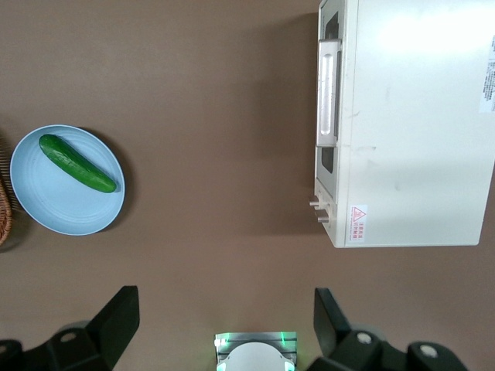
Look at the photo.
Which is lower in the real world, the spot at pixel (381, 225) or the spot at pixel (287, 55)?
It's the spot at pixel (287, 55).

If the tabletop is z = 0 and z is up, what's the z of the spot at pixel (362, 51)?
Its height is 0.208 m.

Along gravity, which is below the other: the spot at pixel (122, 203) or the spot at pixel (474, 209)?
It's the spot at pixel (122, 203).

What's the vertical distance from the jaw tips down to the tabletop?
I'd estimate 0.453 m.

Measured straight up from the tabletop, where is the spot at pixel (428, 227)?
It's 0.208 m up.

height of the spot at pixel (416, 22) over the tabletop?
Its height is 0.209 m.

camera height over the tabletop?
It's 0.588 m up.

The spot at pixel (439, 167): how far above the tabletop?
It's 0.209 m up.

